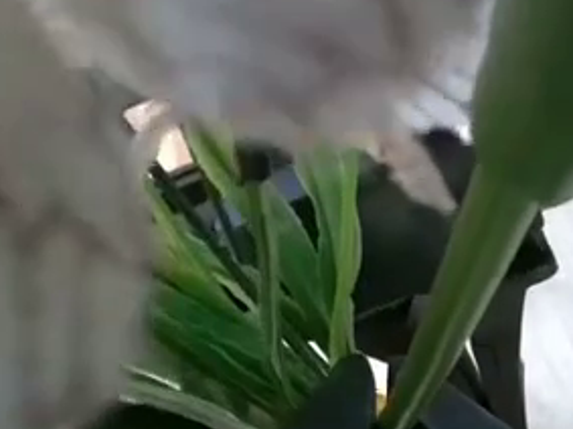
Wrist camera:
Of the two, point column 367, row 371 and point column 551, row 371, which is closest to the camera?
Point column 367, row 371.
From where this photo was taken, how far away is point column 351, row 407?
8.1cm.
Compare point column 571, row 286 with point column 474, row 413: which one is closer to the camera?
Point column 474, row 413.
Determine whether point column 468, row 367 is positioned at a distance of less than 10cm from the camera.
Nope.
please estimate depth for point column 375, row 399
8.7cm.
Distance, point column 367, row 371 to point column 375, row 399?
1.0cm.
